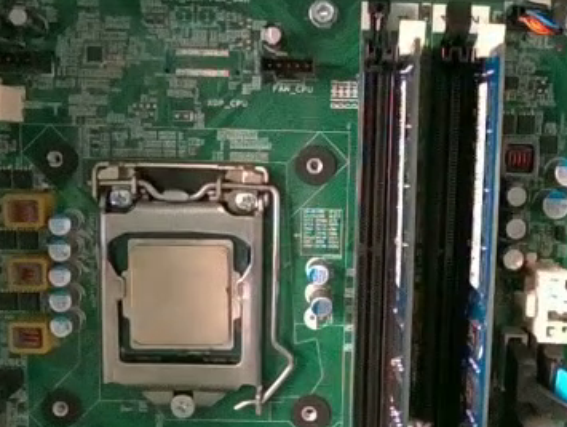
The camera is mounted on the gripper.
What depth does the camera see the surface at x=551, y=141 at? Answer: 17.8 centimeters
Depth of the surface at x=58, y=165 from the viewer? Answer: 19.0 centimeters
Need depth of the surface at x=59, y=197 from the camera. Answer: 19.1 centimeters
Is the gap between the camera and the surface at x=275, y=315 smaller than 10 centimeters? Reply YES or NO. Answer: NO
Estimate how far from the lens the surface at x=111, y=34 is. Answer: 18.7 centimeters
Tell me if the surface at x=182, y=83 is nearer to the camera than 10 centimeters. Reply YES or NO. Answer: NO
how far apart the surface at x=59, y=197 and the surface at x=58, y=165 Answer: 0.9 centimeters
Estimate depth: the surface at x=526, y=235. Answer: 17.4 centimeters
